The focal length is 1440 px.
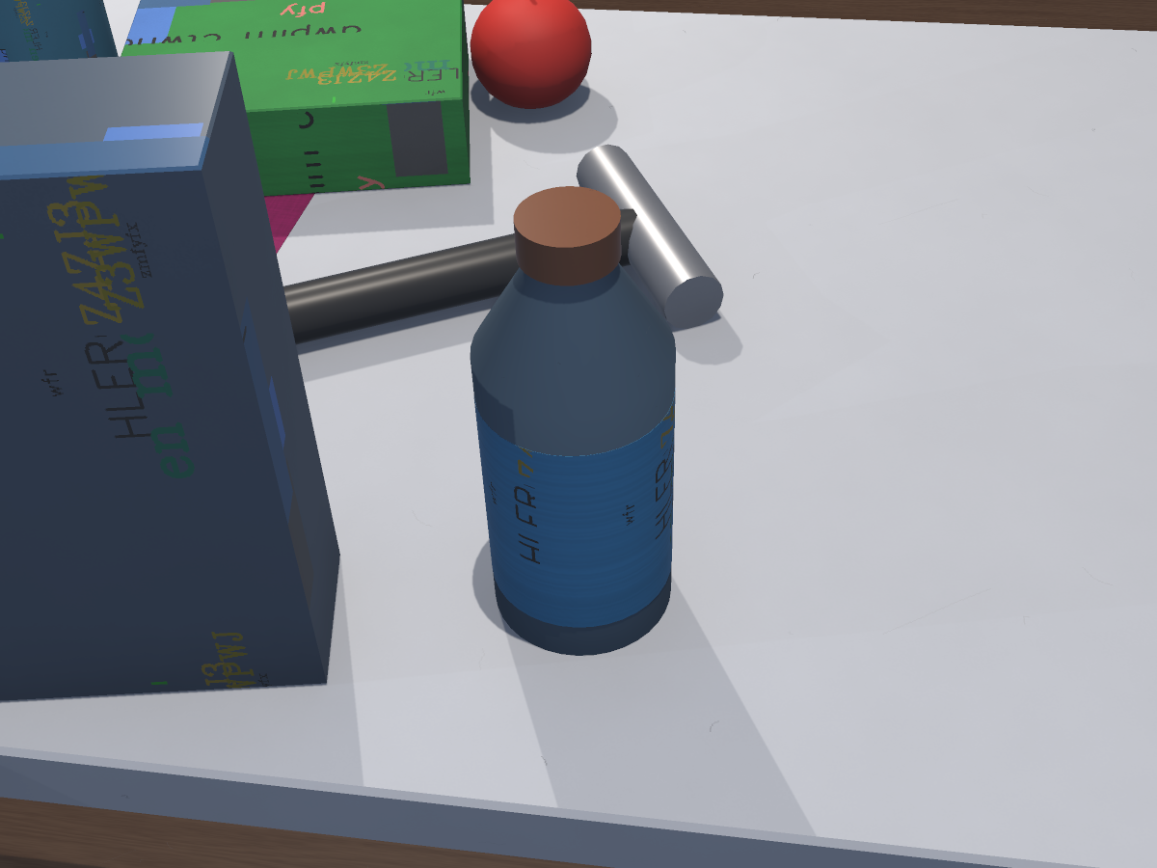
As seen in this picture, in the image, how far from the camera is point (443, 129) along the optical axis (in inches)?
26.59

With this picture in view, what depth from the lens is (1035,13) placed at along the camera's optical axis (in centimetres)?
221.7

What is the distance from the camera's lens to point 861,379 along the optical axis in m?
0.584

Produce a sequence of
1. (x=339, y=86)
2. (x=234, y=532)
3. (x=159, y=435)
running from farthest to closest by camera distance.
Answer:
(x=339, y=86) > (x=234, y=532) > (x=159, y=435)

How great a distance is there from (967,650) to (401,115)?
1.179 feet

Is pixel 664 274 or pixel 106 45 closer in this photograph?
pixel 664 274

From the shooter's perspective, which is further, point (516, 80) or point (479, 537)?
point (516, 80)

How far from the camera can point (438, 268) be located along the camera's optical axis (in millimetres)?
607

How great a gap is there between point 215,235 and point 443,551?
0.194m

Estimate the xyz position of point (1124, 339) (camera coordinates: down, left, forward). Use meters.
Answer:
(-0.039, -0.227, 0.597)

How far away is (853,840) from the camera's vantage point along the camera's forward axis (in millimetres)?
430

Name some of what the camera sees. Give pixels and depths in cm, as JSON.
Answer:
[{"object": "bottle", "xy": [576, 433], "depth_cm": 41.5}]

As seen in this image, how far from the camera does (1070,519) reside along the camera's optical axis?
0.523 meters

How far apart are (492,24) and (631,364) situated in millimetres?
356

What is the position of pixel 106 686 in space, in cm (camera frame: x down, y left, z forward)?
(8.3, 15.6, 47.4)

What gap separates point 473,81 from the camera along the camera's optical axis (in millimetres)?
771

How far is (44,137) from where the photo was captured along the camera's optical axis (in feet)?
1.162

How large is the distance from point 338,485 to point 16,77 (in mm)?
213
